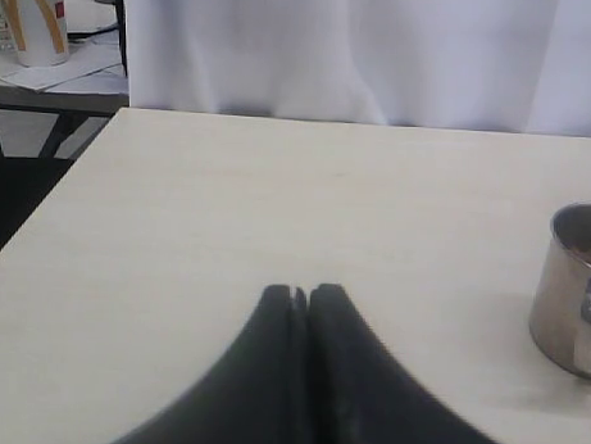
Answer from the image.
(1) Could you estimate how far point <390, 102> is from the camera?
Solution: Estimated at 67.4cm.
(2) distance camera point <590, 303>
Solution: Roughly 33.2cm.
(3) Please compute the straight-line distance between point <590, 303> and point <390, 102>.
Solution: Roughly 38.7cm in a straight line.
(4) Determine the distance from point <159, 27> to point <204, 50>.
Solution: Around 5.1cm, point to point.
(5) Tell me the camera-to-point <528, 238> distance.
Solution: I'd estimate 50.4cm.
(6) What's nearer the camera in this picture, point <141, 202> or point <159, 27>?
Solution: Going with point <141, 202>.
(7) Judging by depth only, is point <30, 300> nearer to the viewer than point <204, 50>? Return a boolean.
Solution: true
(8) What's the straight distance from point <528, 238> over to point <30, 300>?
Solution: Looks like 37.2cm.
